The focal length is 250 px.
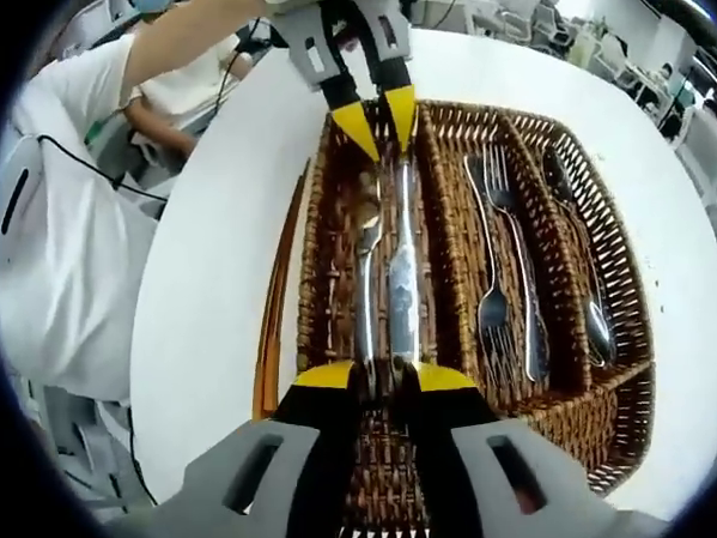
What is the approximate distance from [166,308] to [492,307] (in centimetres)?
27.0

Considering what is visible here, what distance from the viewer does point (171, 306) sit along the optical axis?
18.4cm

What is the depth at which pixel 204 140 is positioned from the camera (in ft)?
0.842

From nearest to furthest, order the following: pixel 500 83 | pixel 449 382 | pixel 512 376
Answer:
pixel 449 382
pixel 512 376
pixel 500 83

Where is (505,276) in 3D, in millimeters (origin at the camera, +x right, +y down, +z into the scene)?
(105, 6, 160)

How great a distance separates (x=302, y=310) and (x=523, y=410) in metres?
0.144

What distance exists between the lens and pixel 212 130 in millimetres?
263

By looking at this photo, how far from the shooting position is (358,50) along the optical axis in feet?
0.974

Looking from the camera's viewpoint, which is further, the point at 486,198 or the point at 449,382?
the point at 486,198

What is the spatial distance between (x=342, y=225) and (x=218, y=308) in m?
0.119

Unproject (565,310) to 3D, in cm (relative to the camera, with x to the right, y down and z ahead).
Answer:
(13.7, 3.0, 12.6)

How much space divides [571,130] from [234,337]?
44.5 cm

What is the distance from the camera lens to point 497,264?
16.4 centimetres

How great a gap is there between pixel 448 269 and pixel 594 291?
0.145m

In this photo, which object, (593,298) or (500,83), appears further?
(500,83)

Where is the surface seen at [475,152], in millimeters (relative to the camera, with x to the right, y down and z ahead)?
(106, -106, 196)

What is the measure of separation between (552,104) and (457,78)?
0.495 ft

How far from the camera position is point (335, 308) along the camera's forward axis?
0.529 feet

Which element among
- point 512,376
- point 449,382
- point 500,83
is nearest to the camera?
point 449,382

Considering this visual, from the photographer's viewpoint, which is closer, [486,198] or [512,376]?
[512,376]

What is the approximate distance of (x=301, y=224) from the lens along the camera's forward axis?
7.65 inches

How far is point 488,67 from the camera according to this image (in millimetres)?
261

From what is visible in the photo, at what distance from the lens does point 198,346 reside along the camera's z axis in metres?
0.170
